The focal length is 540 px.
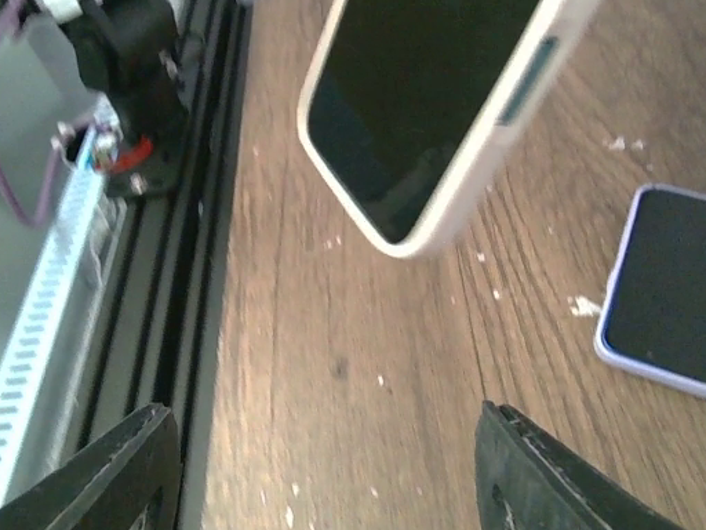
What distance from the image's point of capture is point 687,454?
0.314m

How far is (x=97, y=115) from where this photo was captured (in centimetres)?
56.4

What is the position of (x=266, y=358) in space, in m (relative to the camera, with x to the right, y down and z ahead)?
(-0.061, 0.065, 0.377)

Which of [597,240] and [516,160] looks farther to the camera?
[516,160]

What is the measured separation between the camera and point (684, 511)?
29.8cm

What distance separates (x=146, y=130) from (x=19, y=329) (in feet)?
0.701

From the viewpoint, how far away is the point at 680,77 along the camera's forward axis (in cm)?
49.1

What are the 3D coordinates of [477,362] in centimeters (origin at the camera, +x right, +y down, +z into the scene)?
(8.1, 6.3, 35.8)

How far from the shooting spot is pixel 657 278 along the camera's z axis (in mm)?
364

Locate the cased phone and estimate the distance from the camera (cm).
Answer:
(451, 62), 12.3 cm

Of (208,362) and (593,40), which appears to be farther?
(593,40)

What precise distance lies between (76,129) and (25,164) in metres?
0.064

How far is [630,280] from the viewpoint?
0.365 m

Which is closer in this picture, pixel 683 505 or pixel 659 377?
pixel 683 505

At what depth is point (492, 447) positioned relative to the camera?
8.8 centimetres

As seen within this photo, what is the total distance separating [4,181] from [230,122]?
223mm

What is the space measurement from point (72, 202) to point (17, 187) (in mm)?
78

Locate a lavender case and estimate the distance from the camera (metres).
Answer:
(680,291), 0.357 metres

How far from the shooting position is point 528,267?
39.5cm

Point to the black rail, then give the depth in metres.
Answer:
(177, 272), 0.432 metres
